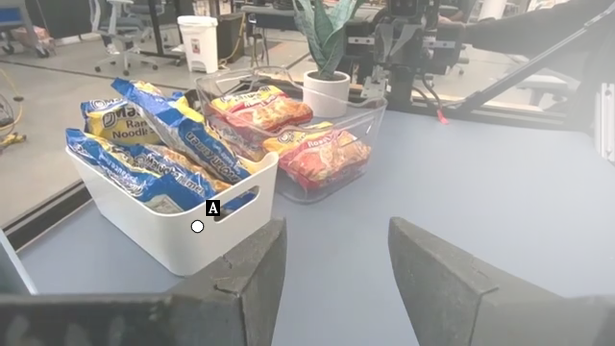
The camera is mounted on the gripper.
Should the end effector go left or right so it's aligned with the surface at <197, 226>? Left.
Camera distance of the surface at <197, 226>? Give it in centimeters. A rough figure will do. Roughly 25 cm.
